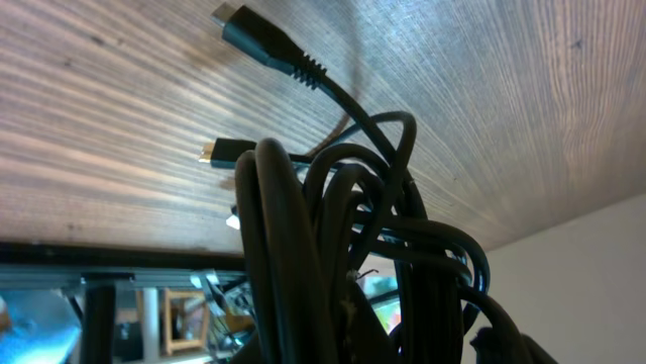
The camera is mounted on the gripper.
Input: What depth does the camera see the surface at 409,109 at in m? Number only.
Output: 0.219
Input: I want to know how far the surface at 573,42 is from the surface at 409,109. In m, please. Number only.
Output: 0.106
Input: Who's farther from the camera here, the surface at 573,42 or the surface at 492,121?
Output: surface at 492,121
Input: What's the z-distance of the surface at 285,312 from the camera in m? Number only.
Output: 0.061
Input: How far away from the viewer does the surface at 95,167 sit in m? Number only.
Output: 0.192
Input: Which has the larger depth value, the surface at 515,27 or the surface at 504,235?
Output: surface at 504,235
